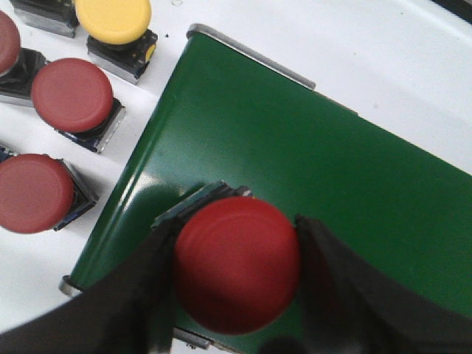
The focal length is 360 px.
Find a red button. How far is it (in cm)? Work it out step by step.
Location: (37, 186)
Endpoints: (36, 154), (36, 231)
Apparent size = 231 - 154 = 77 px
Real size ~ 3.7 cm
Depth = focal length * real size / apparent size = 360 * 3.7 / 77 = 17.3 cm
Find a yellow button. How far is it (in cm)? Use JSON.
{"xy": [112, 21], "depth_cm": 19.3}
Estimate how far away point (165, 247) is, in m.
0.106
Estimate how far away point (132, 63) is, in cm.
23.0
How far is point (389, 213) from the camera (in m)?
0.230
